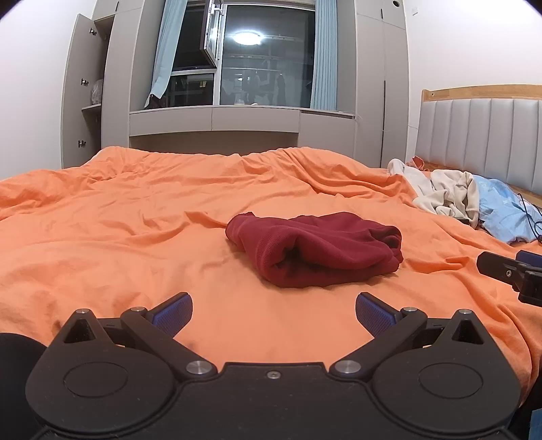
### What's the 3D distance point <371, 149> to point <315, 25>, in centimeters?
163.5 centimeters

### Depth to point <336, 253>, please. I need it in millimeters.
268 millimeters

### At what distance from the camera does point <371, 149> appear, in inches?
76.1 inches

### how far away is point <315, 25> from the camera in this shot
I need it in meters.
2.070 meters

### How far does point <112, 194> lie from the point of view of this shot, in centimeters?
76.9 centimeters

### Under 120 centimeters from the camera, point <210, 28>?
no

